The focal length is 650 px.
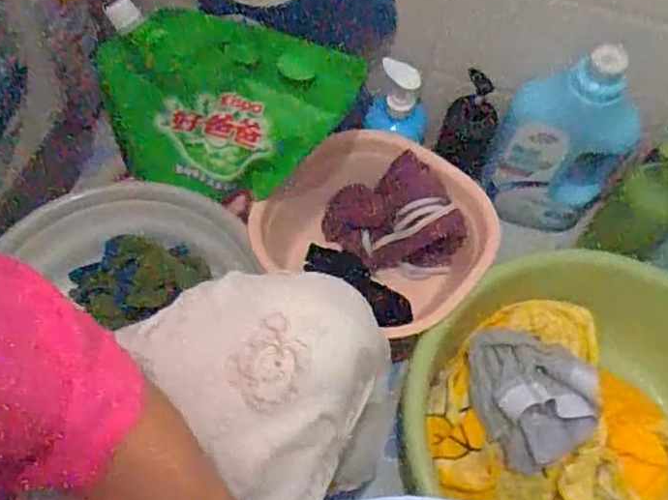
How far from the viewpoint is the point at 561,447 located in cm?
67.4

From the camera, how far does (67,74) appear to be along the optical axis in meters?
0.72

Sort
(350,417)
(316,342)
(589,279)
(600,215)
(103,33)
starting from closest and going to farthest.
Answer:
(316,342) → (350,417) → (103,33) → (589,279) → (600,215)

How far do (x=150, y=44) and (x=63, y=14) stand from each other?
91mm

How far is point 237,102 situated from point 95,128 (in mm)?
175

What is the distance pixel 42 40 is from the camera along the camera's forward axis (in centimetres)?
68.7

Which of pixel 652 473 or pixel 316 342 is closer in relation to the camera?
pixel 316 342

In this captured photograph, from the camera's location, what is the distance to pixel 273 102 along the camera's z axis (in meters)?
0.72

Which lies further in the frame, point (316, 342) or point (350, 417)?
point (350, 417)

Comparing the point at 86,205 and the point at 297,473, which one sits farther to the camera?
the point at 86,205

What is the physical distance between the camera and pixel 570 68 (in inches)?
28.64

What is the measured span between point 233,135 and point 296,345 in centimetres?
41.9

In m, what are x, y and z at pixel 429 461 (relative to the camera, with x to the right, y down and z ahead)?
(0.105, 0.233, 0.714)

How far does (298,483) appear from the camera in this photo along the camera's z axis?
0.42 meters

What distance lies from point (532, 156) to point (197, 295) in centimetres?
53.8

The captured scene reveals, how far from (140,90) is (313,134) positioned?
0.654ft

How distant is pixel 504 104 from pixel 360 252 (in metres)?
0.26

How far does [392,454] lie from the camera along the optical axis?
29.81 inches

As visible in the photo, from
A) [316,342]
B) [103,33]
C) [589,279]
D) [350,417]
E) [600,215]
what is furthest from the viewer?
[600,215]

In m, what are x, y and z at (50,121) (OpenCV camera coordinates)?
(-0.327, -0.148, 0.745)

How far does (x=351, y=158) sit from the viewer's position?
33.53 inches

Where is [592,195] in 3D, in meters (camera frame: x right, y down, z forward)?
(0.342, -0.072, 0.874)

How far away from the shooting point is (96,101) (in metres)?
0.73
